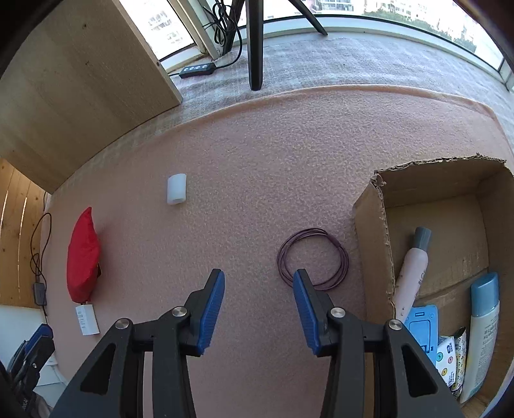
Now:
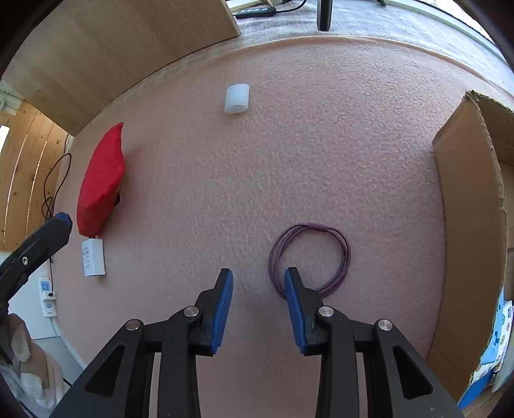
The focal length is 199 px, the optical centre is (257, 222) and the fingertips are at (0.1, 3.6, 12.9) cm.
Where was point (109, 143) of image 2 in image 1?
[83, 227]
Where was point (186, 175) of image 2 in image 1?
[148, 259]
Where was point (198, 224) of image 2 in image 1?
[162, 300]
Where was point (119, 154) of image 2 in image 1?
[93, 236]
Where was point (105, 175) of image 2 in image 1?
[85, 258]
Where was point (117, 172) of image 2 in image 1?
[94, 255]
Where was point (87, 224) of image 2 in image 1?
[77, 295]
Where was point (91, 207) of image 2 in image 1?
[79, 286]
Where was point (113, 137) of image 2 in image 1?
[85, 221]
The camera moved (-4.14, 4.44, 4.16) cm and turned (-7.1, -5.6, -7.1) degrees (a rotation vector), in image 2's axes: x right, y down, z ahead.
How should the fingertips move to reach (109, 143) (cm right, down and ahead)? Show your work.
Match in image 1: (83, 227)
Lens distortion: too large to triangulate
Depth by eye: about 16.6 cm
Right of the camera: about -16.9 cm
Down from the camera: about -9.0 cm
From the fingertips = (right, down, depth) - fingertips = (-16.9, -9.0, 16.6) - (0.1, 3.6, 12.9) = (-17.0, -12.6, 3.7) cm
Between the fingers? no
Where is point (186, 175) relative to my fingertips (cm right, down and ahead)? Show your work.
Match in image 1: (148, 259)
Lens distortion: too large to triangulate
Depth by eye: about 16.9 cm
Right of the camera: about -6.5 cm
Down from the camera: about -4.3 cm
From the fingertips = (right, down, depth) - fingertips = (-6.5, -4.3, 16.9) - (0.1, 3.6, 12.9) = (-6.6, -7.9, 4.0) cm
Between the fingers? no
